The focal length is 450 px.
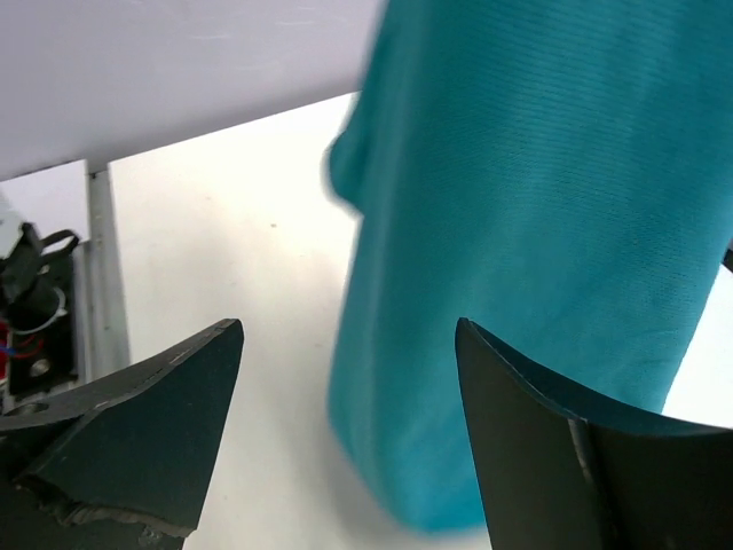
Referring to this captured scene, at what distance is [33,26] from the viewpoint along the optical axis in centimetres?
58.1

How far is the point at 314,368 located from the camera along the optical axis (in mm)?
491

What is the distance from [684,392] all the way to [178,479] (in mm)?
516

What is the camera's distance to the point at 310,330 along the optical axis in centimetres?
52.0

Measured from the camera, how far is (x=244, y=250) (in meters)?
0.595

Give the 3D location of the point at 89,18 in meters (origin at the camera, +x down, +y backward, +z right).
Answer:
(-0.354, -0.598, -0.373)

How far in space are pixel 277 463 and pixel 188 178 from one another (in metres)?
0.459

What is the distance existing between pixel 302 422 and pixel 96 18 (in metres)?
0.600

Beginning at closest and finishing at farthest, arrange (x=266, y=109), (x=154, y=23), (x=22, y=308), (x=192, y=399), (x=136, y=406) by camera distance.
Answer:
(x=136, y=406), (x=192, y=399), (x=22, y=308), (x=154, y=23), (x=266, y=109)

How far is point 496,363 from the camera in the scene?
10.6cm

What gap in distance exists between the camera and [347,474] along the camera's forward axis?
0.425 meters

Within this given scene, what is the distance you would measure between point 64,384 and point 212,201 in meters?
0.304

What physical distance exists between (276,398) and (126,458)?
409mm

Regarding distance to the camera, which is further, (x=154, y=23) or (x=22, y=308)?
(x=154, y=23)

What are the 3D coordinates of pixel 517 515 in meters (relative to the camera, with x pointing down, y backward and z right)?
(0.048, -0.091, 0.031)

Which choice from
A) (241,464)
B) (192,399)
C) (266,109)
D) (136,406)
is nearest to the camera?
(136,406)

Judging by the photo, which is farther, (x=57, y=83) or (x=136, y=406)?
(x=57, y=83)

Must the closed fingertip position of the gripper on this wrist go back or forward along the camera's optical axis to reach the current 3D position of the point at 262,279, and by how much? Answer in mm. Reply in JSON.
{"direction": "forward", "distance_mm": 417}

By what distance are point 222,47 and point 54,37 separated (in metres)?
0.220

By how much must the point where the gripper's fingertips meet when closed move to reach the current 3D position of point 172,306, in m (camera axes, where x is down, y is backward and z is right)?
(0.014, -0.399, -0.232)

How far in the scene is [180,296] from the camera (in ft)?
1.828

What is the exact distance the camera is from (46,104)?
650mm

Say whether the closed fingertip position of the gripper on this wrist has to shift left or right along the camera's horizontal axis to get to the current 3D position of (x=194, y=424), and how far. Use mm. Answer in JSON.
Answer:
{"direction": "left", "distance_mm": 36}

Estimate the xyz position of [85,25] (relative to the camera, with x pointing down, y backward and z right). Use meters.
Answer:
(-0.347, -0.601, -0.381)

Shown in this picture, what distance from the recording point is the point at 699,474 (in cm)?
4.6

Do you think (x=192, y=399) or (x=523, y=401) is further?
(x=192, y=399)

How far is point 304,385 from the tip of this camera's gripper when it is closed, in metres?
0.349
